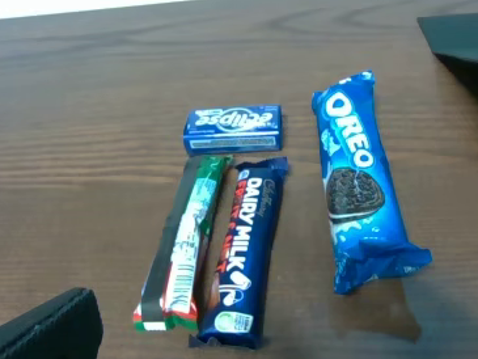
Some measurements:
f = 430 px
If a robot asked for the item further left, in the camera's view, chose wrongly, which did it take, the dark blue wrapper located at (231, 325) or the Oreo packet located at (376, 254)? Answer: the Oreo packet
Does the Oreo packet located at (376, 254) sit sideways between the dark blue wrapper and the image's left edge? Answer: no
